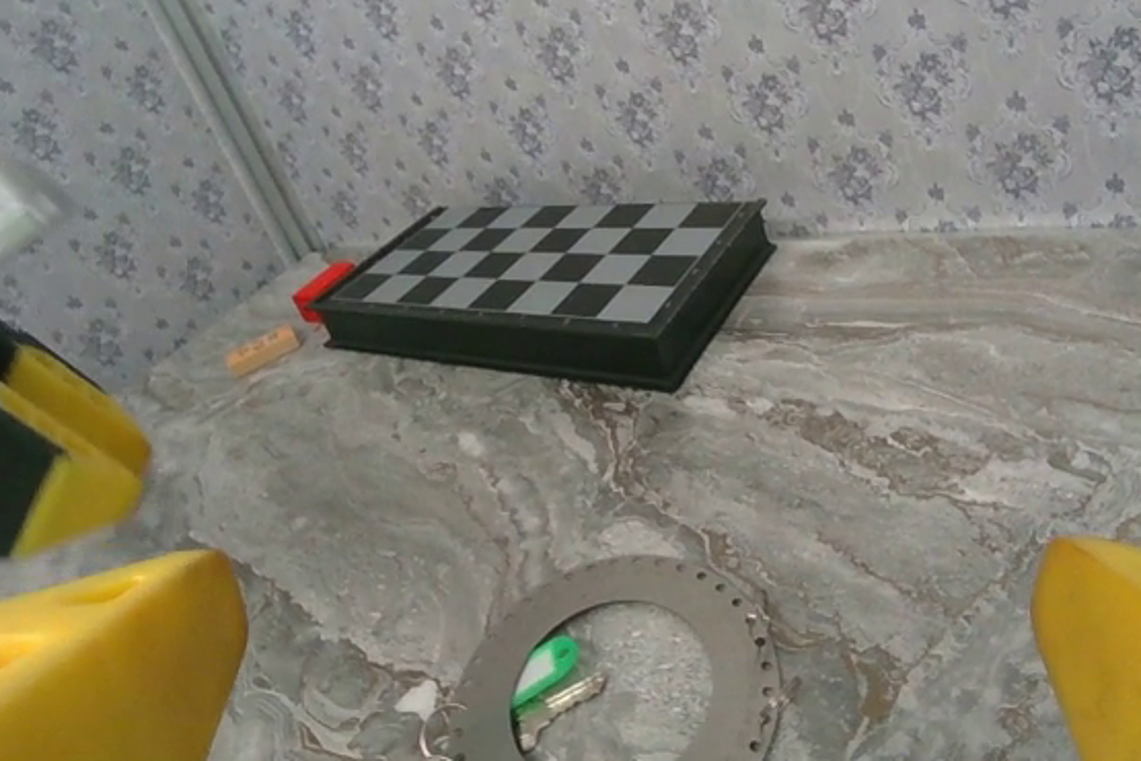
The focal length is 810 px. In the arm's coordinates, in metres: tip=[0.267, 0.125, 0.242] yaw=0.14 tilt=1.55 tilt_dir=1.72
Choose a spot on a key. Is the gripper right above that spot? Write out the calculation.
Key: pixel (541, 712)
Going straight down, the gripper lands: below the image
Gap right in the image ≈ -0.105 m
Gap up in the image ≈ 0.154 m
Image right, in the arm's axes = (cos(yaw), sin(yaw)) = (cos(0.14), sin(0.14)) = (0.990, 0.140)
Image up, in the arm's axes = (-sin(yaw), cos(yaw)) = (-0.140, 0.990)
Move = gap right * image right + gap up * image up = -0.105 * (0.990, 0.140) + 0.154 * (-0.140, 0.990) = (-0.126, 0.138) m
Target = tip + move = (0.267, 0.125) + (-0.126, 0.138) = (0.141, 0.263) m
Distance to move = sqrt((-0.126)^2 + 0.138^2) = 0.187 m
Lined up (within 0.02 m)? 0.187 >= 0.02, so no
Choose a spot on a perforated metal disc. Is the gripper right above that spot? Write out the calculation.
Perforated metal disc: pixel (734, 737)
Going straight down, the gripper lands: below the image
Gap right in the image ≈ -0.024 m
Gap up in the image ≈ 0.129 m
Image right, in the arm's axes = (cos(yaw), sin(yaw)) = (cos(0.14), sin(0.14)) = (0.990, 0.140)
Image up, in the arm's axes = (-sin(yaw), cos(yaw)) = (-0.140, 0.990)
Move = gap right * image right + gap up * image up = -0.024 * (0.990, 0.140) + 0.129 * (-0.140, 0.990) = (-0.042, 0.124) m
Target = tip + move = (0.267, 0.125) + (-0.042, 0.124) = (0.225, 0.249) m
Distance to move = sqrt((-0.042)^2 + 0.124^2) = 0.131 m
Lined up (within 0.02 m)? 0.131 >= 0.02, so no
